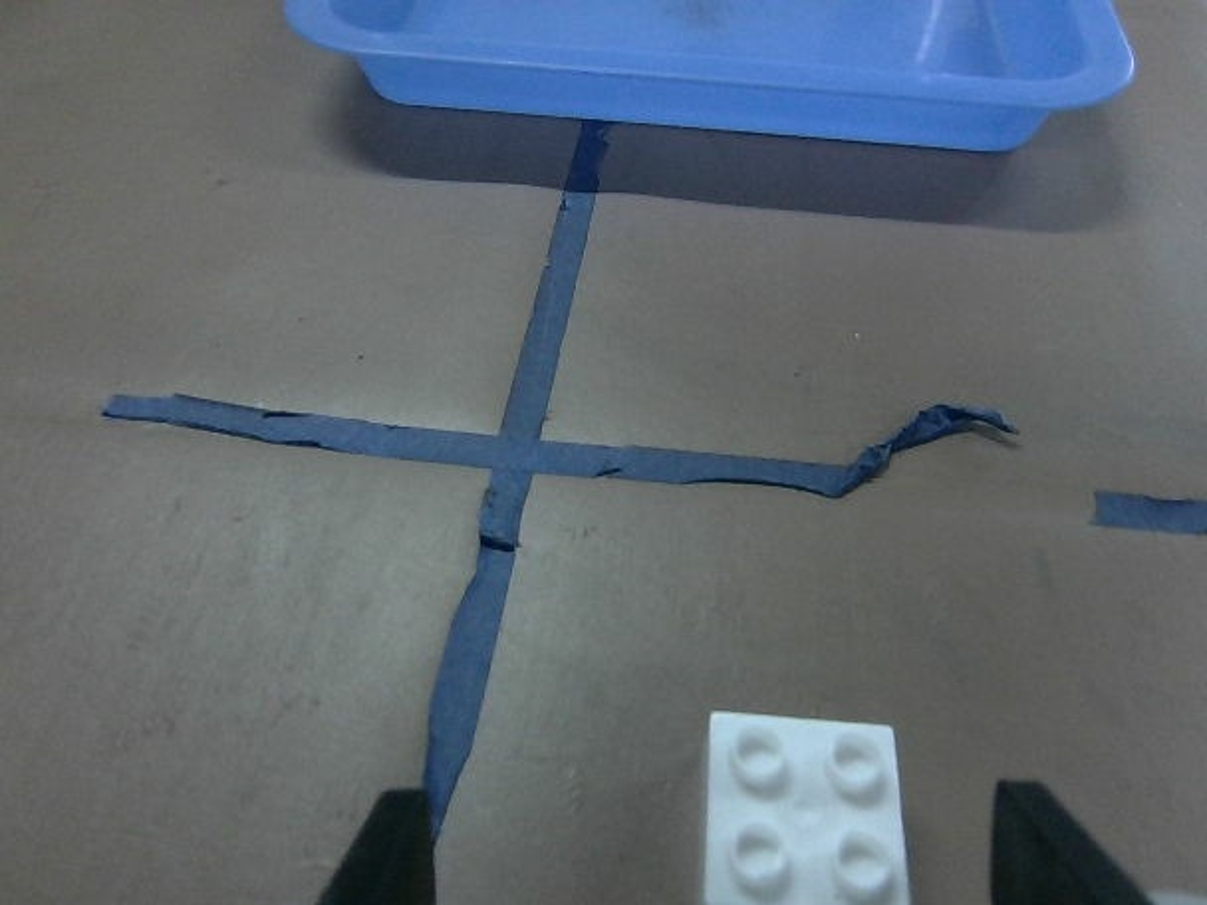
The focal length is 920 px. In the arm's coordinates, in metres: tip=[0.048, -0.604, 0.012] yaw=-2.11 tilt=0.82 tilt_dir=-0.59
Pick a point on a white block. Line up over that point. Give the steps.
White block: pixel (804, 828)
Going straight down, the gripper lands at: (707, 808)
Error right in the picture: about 0.015 m
Error up in the picture: about -0.007 m
Picture right, in the arm's axes = (cos(yaw), sin(yaw)) = (cos(-2.11), sin(-2.11)) = (-0.513, -0.858)
Picture up, in the arm's axes = (-sin(yaw), cos(yaw)) = (0.858, -0.513)
Move = error right * picture right + error up * picture up = 0.015 * (-0.513, -0.858) + (-0.007) * (0.858, -0.513) = (-0.014, -0.009) m
New position = tip + move = (0.048, -0.604) + (-0.014, -0.009) = (0.034, -0.613) m
Distance to move = sqrt((-0.014)^2 + (-0.009)^2) = 0.017 m
Lined up already (within 0.02 m)? 0.017 < 0.02, so yes
